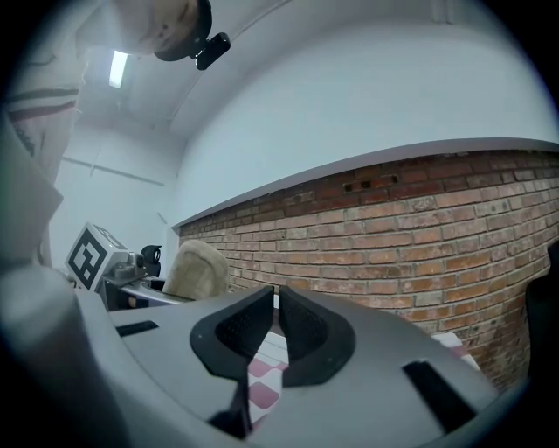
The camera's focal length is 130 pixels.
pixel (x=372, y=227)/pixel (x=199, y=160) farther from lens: pixel (x=199, y=160)
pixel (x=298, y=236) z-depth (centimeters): 63.0
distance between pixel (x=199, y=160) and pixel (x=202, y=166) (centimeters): 20.2
